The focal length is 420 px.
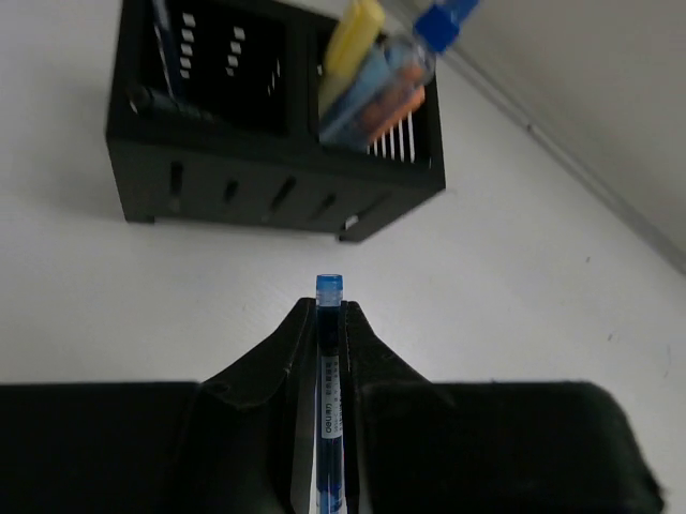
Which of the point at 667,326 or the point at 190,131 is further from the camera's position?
the point at 667,326

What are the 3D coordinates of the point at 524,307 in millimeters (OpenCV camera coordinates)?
(186, 47, 435)

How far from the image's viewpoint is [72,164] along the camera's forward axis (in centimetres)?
29.8

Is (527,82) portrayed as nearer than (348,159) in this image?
No

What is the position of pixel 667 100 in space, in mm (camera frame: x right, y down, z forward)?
(336, -170, 434)

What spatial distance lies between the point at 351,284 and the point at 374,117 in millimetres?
154

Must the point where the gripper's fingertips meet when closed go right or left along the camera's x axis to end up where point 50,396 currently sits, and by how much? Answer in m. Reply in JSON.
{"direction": "left", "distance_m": 0.018}

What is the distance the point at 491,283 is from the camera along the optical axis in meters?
0.425

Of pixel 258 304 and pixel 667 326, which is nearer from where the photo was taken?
pixel 258 304

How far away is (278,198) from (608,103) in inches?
16.43

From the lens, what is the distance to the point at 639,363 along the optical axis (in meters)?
0.487

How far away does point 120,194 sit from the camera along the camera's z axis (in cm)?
25.1

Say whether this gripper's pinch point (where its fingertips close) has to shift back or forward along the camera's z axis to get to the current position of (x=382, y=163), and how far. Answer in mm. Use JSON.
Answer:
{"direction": "forward", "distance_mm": 92}

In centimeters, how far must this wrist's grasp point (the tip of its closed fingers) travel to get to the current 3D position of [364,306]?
21.6

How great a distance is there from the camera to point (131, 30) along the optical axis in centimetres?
20.5

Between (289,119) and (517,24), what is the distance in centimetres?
35.9

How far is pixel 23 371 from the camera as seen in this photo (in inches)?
10.24

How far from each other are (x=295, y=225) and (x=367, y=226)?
0.056 metres

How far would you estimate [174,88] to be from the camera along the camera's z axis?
0.237m

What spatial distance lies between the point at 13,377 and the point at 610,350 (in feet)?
1.809

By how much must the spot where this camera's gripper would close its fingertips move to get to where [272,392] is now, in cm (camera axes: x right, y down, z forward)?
(-0.6, 0.5, -8.0)

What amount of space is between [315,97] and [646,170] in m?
0.480

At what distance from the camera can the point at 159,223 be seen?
1.024ft

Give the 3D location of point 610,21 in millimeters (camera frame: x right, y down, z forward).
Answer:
(257, -234, 403)

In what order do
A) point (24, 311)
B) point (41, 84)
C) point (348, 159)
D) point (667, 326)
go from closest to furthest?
1. point (348, 159)
2. point (24, 311)
3. point (41, 84)
4. point (667, 326)

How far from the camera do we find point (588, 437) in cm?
3.2

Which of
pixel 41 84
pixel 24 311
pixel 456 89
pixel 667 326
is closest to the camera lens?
pixel 24 311
